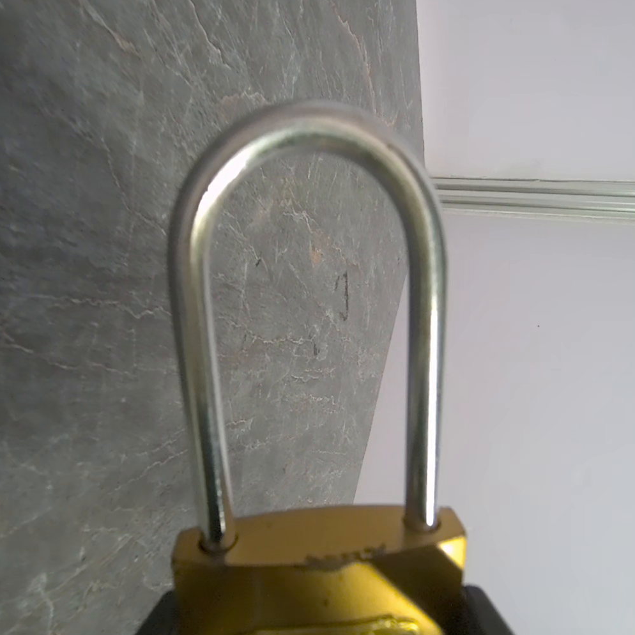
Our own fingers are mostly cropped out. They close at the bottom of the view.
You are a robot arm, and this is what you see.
Required end-effector translation to the steel shackle at pixel (426, 314), in meters? Answer in JSON. Use signs: + is left and down and forward. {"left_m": -0.020, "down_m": -0.064, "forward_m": 0.006}
How far away from the fingertips is the brass padlock at pixel (316, 632), in meters? Answer in JSON. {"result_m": 0.023}
